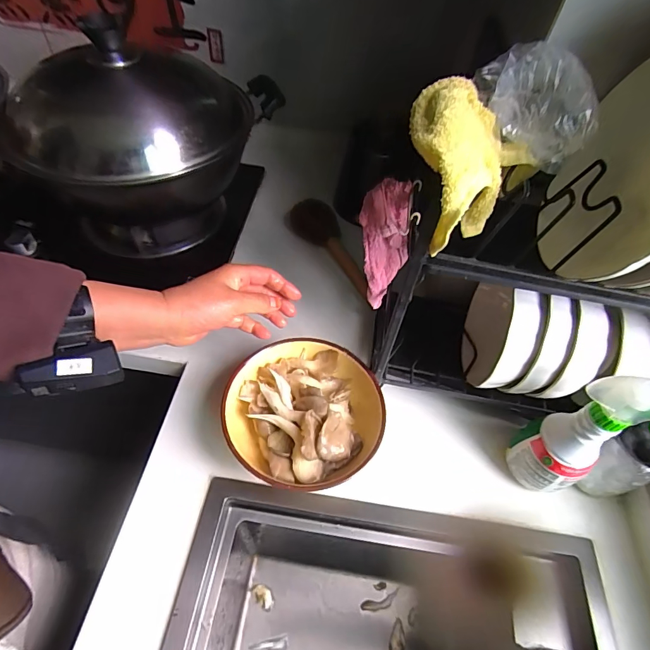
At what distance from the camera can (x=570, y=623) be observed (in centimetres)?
47.8

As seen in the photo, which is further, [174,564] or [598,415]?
[174,564]

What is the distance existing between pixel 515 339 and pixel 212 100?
52.7 cm

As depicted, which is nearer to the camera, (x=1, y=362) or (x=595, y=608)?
(x=1, y=362)

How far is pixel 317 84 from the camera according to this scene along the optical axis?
3.247 feet

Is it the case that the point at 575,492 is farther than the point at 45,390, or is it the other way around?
the point at 575,492

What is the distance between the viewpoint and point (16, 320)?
12.29 inches

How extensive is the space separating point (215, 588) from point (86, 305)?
1.076 feet

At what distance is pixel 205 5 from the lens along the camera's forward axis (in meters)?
0.858

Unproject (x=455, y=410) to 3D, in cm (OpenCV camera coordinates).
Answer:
(18.0, 11.7, 56.3)

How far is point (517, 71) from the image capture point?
1.122 ft

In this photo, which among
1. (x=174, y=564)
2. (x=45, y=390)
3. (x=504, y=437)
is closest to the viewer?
(x=45, y=390)

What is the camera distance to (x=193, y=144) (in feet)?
1.770

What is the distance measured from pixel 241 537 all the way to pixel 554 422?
0.405 metres

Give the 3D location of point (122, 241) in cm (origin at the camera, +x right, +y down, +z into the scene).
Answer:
(-34.6, -14.2, 69.9)

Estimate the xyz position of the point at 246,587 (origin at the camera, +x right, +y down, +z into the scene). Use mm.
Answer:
(-116, 389, 605)

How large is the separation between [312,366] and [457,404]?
0.700 ft

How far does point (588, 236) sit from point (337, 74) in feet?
2.824

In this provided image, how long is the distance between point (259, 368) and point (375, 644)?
43.2cm

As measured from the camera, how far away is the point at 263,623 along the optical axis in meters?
0.579

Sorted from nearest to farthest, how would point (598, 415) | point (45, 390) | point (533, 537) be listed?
point (45, 390) → point (598, 415) → point (533, 537)

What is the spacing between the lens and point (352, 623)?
23.35 inches

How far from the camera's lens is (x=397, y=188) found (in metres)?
0.396
